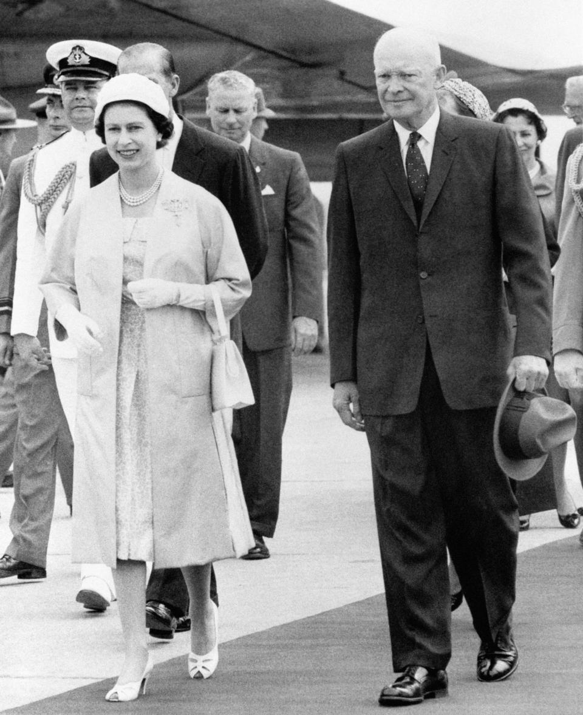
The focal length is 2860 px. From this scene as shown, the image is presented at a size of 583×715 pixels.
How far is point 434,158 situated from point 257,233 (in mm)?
1527

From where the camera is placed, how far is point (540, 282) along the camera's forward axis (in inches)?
312

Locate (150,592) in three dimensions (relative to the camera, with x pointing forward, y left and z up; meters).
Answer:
(9.46, 0.47, -0.78)

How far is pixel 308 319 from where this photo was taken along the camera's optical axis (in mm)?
12530

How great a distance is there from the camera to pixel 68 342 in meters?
10.4

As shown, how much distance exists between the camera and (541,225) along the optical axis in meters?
7.99

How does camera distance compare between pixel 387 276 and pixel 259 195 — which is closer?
pixel 387 276

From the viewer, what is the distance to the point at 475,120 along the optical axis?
810cm

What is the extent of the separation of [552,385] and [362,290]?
5.51 m

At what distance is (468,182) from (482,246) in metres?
0.18

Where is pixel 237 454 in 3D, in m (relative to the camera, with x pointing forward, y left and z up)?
(12.88, 0.24, -0.44)

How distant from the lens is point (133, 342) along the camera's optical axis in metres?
8.14

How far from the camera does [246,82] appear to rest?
12.9 m

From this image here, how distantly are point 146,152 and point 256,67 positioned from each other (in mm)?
21443

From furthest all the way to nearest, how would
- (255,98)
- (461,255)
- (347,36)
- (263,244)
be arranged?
(347,36), (255,98), (263,244), (461,255)

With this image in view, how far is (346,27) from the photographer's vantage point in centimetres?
2818

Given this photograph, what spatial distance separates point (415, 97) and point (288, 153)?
5.11 m

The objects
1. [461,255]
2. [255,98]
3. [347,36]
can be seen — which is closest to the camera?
[461,255]

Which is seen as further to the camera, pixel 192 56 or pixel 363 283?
pixel 192 56

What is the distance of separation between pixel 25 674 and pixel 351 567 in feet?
10.1

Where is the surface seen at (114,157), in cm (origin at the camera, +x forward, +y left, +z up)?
(824, 51, 58)

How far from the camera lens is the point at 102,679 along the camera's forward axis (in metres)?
8.47

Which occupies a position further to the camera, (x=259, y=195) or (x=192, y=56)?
(x=192, y=56)
